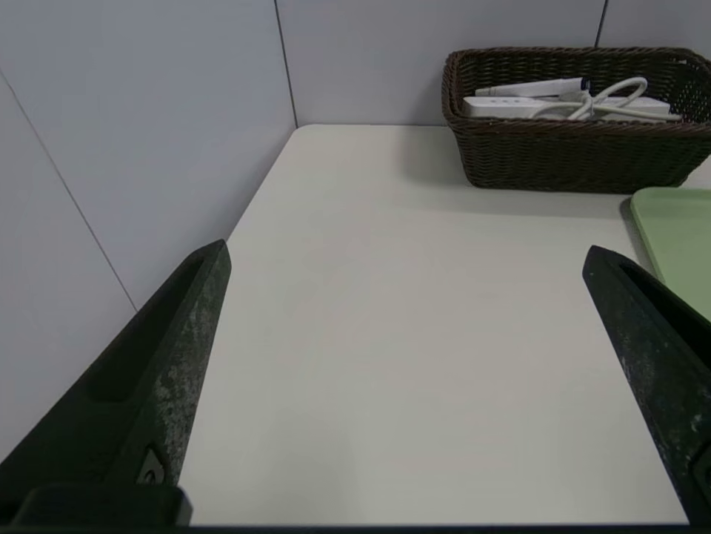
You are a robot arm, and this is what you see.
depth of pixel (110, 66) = 0.379 meters.
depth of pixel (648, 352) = 0.092 meters.
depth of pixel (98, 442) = 0.068 meters.
